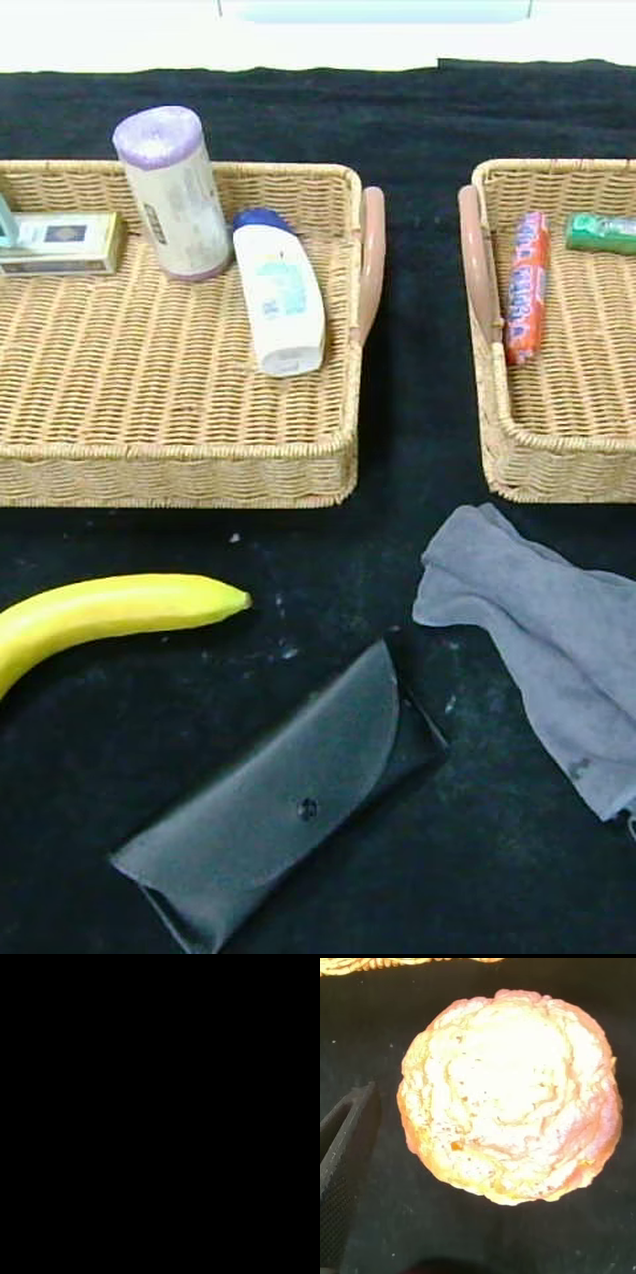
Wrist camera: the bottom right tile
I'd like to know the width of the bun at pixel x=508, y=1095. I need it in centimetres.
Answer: 7 cm.
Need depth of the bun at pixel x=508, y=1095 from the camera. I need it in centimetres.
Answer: 9 cm.
